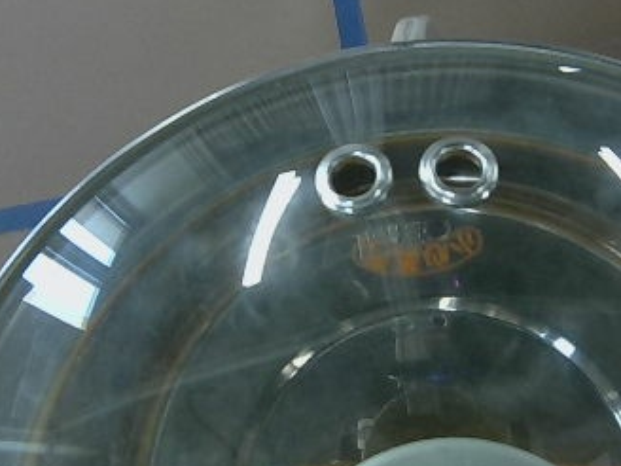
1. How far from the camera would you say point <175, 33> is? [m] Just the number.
0.347
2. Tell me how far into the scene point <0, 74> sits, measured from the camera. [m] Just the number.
0.355
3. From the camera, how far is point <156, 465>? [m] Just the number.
0.257
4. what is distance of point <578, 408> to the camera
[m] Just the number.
0.266
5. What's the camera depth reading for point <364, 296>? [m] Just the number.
0.267
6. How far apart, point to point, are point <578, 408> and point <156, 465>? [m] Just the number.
0.128
